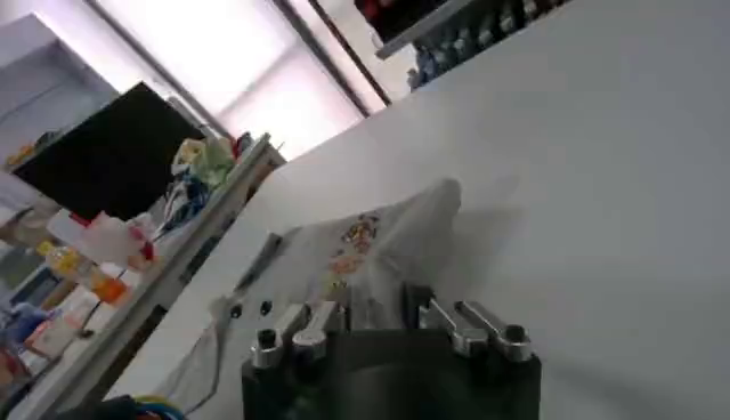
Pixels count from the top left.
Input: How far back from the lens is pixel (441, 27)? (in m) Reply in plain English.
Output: I'd estimate 1.362 m.
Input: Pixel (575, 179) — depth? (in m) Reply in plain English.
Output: About 0.225 m from the camera.
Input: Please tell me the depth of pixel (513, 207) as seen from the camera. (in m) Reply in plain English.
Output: Roughly 0.244 m from the viewpoint.
